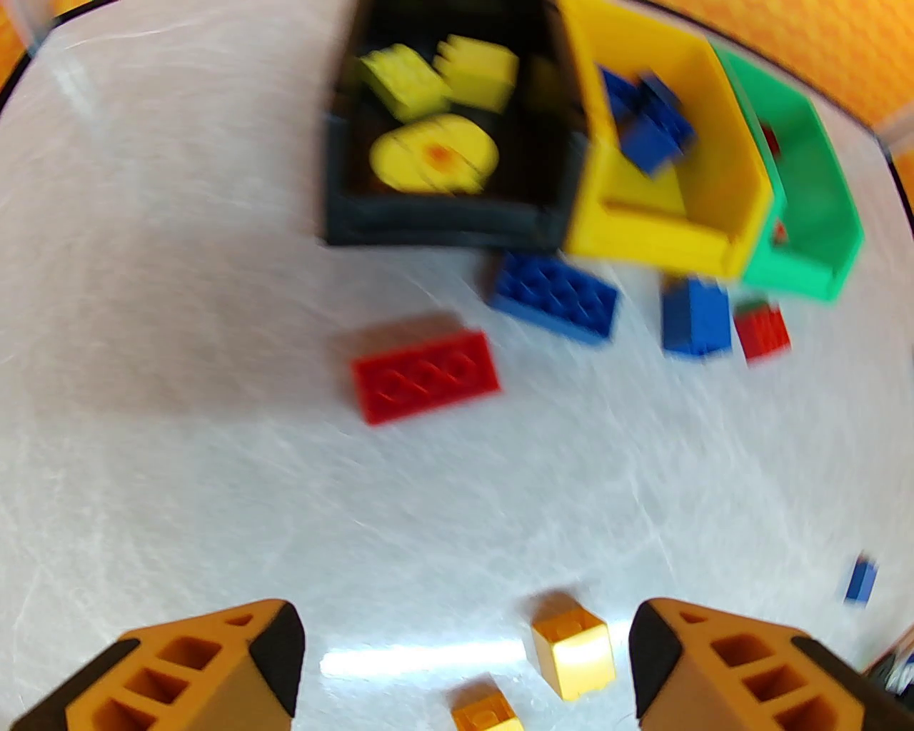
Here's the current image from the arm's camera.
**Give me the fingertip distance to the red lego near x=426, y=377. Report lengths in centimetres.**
13.8

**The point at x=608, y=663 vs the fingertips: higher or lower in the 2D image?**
Lower.

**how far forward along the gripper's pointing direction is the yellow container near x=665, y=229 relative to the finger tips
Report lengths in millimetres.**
175

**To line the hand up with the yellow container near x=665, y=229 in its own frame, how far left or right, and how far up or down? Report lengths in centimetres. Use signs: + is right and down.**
(12.6, -5.1)

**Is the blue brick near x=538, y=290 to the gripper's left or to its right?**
right

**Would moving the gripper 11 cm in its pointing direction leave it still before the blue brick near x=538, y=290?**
Yes.

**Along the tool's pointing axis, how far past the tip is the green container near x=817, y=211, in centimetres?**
22.8

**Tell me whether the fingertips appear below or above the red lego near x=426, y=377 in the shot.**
Below.

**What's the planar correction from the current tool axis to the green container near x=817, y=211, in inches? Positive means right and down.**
(11.8, -3.1)

